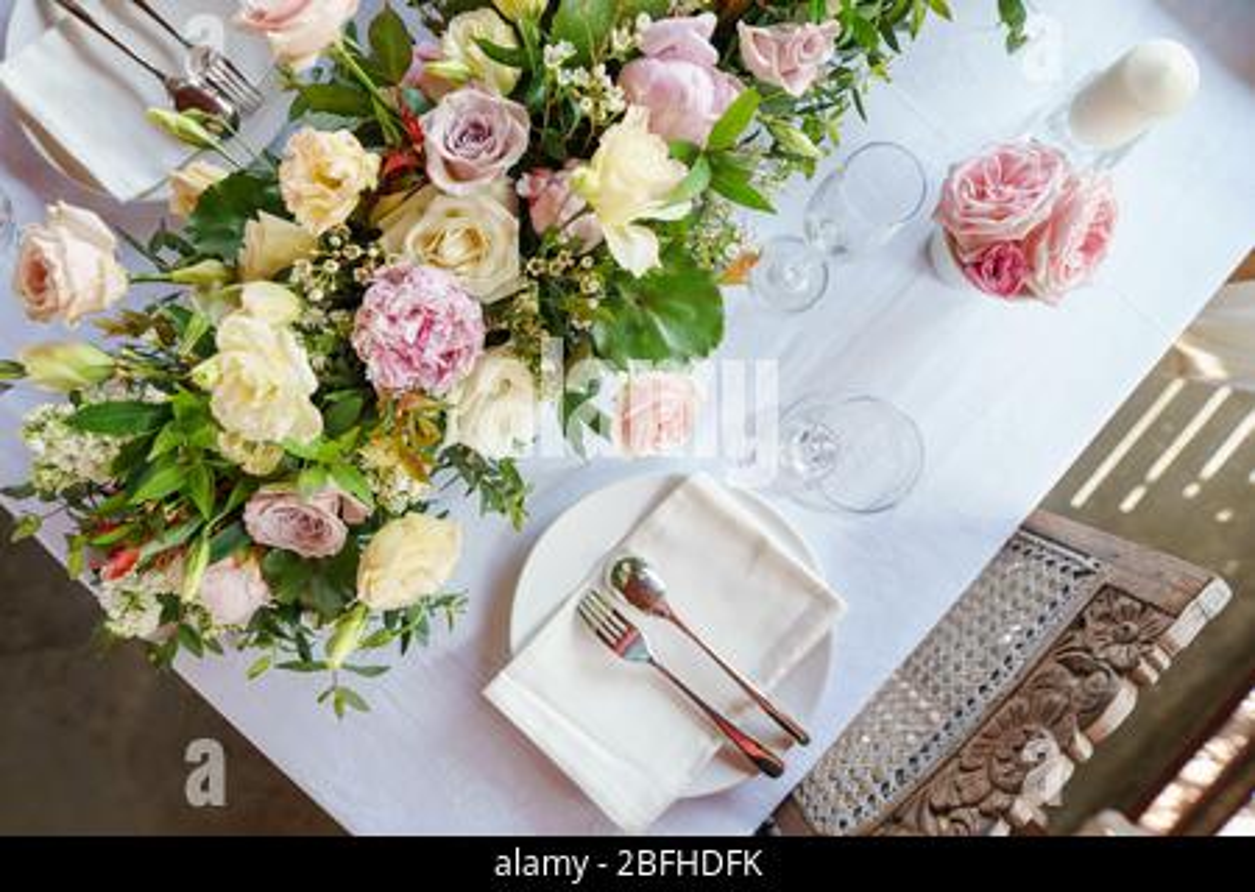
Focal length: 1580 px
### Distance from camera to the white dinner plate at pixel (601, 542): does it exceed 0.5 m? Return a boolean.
True

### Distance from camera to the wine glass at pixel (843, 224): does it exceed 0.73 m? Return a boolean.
True

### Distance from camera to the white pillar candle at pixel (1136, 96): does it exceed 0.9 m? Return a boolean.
True

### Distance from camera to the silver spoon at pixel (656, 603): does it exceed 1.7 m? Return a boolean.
False

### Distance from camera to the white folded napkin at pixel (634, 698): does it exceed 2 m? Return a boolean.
False

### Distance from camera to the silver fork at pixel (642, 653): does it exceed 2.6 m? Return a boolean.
False

